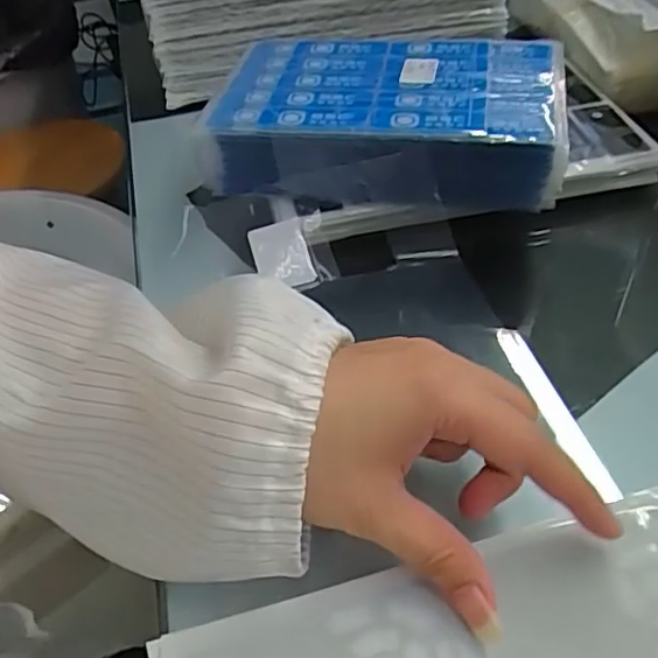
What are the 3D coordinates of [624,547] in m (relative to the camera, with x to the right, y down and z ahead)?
(0.108, 0.080, 0.241)

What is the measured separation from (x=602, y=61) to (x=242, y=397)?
0.38 metres

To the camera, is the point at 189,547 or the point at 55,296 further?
the point at 55,296

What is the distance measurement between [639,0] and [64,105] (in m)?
0.96

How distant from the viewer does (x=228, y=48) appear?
0.49 meters

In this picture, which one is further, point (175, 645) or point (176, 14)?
point (176, 14)

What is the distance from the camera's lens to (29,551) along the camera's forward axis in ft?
1.66

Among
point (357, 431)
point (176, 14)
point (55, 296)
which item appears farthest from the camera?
point (176, 14)

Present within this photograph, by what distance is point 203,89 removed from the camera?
50.5cm

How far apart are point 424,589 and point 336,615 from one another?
1.29 inches

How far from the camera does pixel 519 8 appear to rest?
53.4cm

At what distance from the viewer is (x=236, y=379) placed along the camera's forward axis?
0.21 m

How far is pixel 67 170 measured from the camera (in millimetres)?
1138

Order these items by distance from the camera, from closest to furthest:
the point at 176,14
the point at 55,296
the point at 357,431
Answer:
the point at 357,431 < the point at 55,296 < the point at 176,14

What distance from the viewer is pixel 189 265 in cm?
46.4

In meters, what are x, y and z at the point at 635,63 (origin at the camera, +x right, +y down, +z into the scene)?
(0.201, -0.175, 0.434)

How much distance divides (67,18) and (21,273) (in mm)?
1163

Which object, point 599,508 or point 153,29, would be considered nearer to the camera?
point 599,508

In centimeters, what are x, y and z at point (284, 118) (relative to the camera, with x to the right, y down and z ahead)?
(-2.4, -11.4, 35.7)

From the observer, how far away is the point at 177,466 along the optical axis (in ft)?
0.73

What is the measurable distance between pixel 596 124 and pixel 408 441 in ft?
0.97

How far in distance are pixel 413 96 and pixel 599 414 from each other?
28.4 cm

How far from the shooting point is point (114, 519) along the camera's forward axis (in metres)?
0.25
